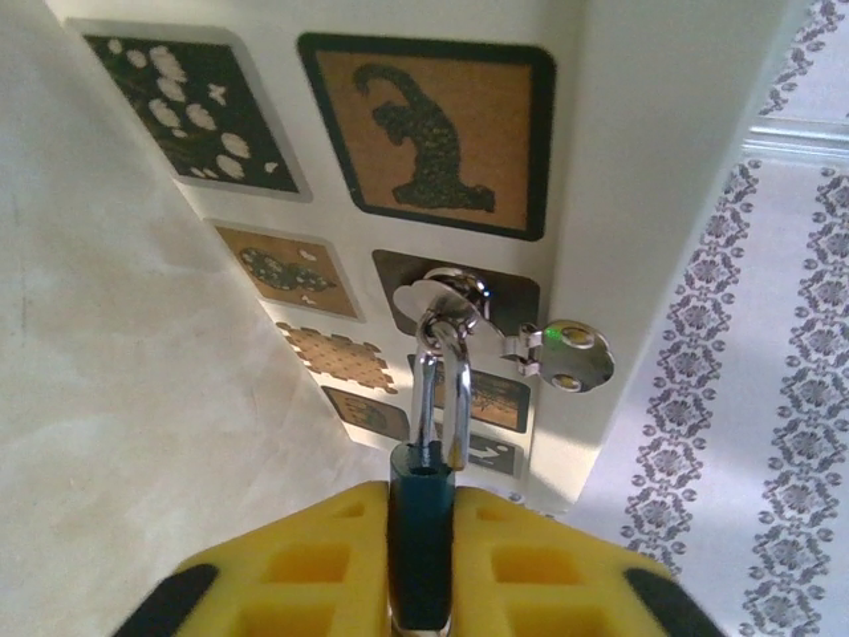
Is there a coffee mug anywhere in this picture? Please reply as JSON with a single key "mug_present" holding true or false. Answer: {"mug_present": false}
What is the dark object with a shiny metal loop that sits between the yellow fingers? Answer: a padlock
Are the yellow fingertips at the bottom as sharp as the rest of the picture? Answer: No, they look blurry, while the decorated surface behind them is clearer.
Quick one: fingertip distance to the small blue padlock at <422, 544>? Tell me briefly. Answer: I'd put it at 0.014 metres.
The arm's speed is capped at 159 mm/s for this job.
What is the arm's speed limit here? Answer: 159 mm/s
